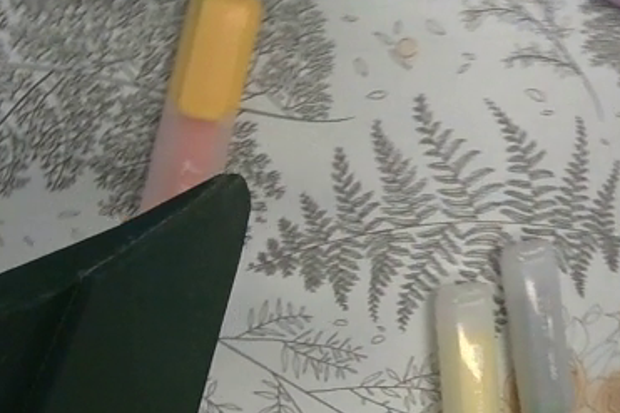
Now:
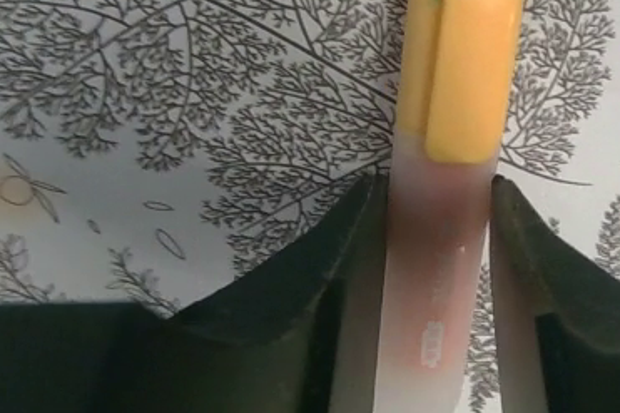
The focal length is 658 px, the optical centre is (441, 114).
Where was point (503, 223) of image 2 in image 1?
on the gripper
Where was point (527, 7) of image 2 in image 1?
[263, 19]
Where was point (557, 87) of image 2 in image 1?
[303, 62]
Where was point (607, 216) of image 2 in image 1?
[373, 136]
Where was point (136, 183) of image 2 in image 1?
[49, 202]
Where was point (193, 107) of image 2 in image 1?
[72, 141]
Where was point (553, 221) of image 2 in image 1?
[339, 149]
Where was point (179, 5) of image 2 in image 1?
[46, 80]
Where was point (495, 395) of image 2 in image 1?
[352, 289]
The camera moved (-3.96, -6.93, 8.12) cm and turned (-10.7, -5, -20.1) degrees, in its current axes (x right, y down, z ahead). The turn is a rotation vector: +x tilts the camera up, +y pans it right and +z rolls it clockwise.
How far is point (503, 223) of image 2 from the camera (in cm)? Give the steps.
In image 1: it moves with the camera, so can't triangulate
Depth ≈ 11.6 cm
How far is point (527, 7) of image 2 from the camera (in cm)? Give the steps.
In image 1: (263, 19)
Lens distortion: small
Without the rotation = (263, 19) rotated by (10.7, 5, 20.1) degrees = (381, -155)
Shift in y = -155 - 7 = -162 px
Pixels from centre = -155 - 114 = -269 px
Depth = (focal length × move down - pixels from centre × move ahead) / shift = (658 × (-6.93) - (-269) × 8.12) / (-162) = (-4559.94 - (-2184.28)) / (-162) = -2375.66 / (-162) = 14.7 cm
